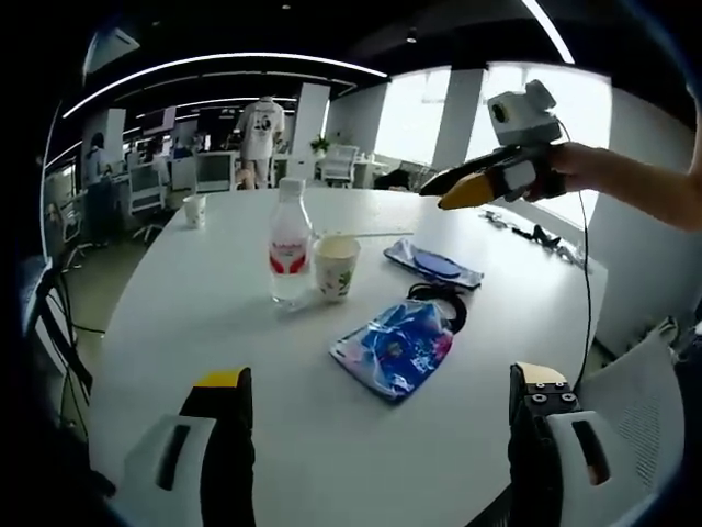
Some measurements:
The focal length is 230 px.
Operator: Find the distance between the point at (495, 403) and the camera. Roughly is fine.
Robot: 22 centimetres
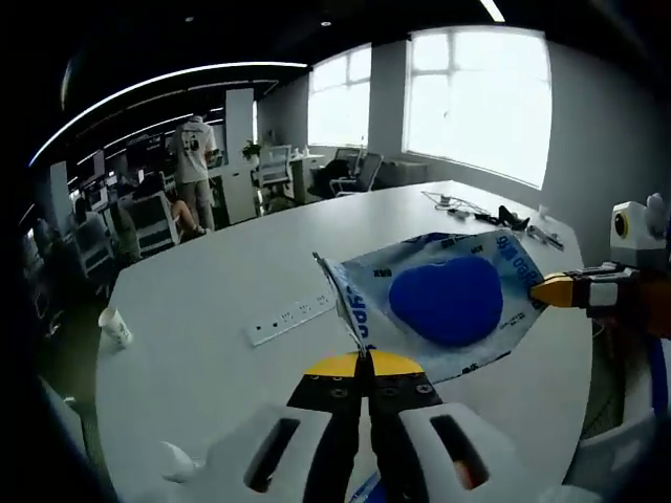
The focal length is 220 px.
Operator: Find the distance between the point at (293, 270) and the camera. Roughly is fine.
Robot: 54 centimetres
